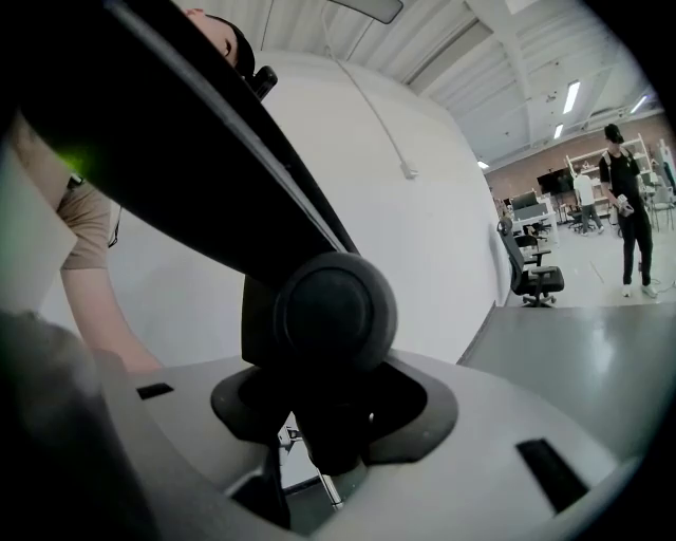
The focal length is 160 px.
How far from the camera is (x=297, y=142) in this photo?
1.742ft

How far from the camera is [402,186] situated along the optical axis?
751 millimetres

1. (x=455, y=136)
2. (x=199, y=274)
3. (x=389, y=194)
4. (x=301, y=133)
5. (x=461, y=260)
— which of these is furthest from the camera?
(x=455, y=136)

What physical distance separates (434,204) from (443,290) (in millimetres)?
520

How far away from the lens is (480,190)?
1368 millimetres

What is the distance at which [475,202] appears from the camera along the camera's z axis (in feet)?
4.026

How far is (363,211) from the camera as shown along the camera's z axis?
626 millimetres

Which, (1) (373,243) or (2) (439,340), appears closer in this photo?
(1) (373,243)

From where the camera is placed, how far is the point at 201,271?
36.5cm

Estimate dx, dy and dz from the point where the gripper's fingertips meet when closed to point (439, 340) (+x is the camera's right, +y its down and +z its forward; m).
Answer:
(0.568, 0.363, 0.662)

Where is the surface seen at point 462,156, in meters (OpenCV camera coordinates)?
(1.345, -1.225, 1.294)

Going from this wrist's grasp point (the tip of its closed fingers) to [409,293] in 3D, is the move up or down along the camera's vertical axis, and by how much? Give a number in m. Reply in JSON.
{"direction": "down", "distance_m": 0.066}

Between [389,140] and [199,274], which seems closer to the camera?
[199,274]

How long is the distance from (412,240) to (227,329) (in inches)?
32.19

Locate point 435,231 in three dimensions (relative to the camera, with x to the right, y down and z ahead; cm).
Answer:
(54.9, -20.5, 83.0)

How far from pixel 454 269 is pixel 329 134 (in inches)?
40.66

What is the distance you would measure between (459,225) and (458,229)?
0.159ft

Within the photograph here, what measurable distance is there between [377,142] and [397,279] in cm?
73.4

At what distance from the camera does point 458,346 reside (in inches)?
33.78

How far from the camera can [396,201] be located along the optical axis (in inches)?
28.17

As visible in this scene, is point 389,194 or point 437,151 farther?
point 437,151

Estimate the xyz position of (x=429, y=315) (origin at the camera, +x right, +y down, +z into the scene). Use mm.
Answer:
(456, 248, 740)

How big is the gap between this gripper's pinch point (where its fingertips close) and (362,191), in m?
0.655

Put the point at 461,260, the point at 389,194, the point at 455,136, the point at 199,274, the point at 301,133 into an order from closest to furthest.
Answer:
1. the point at 199,274
2. the point at 301,133
3. the point at 389,194
4. the point at 461,260
5. the point at 455,136

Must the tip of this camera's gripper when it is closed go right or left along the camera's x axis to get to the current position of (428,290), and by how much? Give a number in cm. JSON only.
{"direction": "right", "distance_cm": 45.6}

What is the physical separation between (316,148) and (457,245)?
102.7 cm

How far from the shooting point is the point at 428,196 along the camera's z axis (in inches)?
33.22
